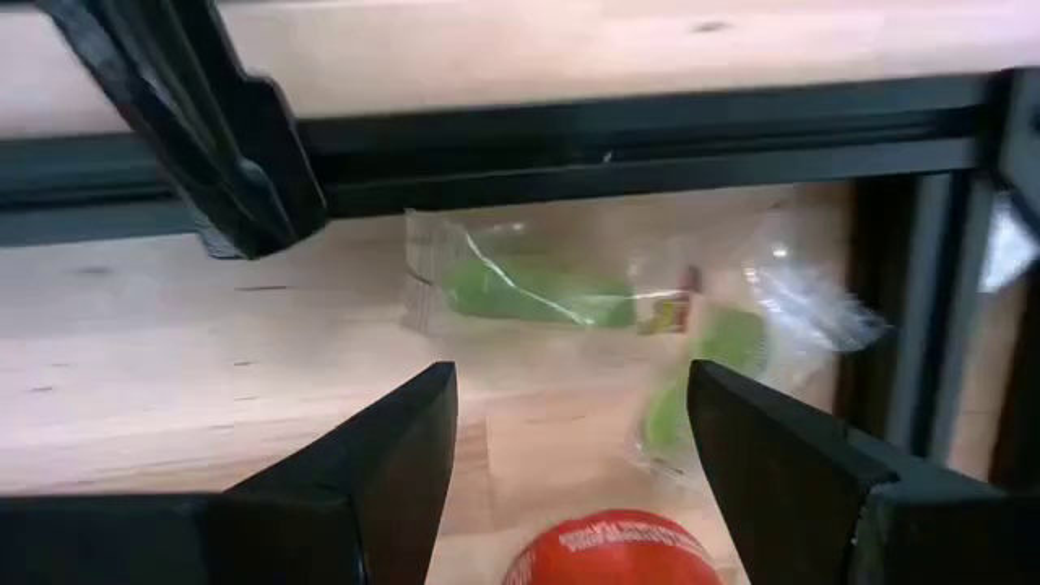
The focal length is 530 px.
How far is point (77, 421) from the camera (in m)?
0.129
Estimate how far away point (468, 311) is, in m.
0.130
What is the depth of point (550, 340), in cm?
13.6
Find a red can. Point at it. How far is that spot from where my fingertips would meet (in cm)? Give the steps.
Where the fingertips would meet: pixel (581, 382), depth ≈ 10.9 cm
Red can: pixel (619, 546), depth ≈ 13.2 cm
Ahead = object depth - fingertip depth = 13.2 - 10.9 = 2.3 cm
Right of the fingertips ≈ 1.2 cm
Down from the fingertips ≈ 4.5 cm
Total distance = √(ahead² + right² + down²) = √(2.3² + 1.2² + 4.5²) = 5.2 cm
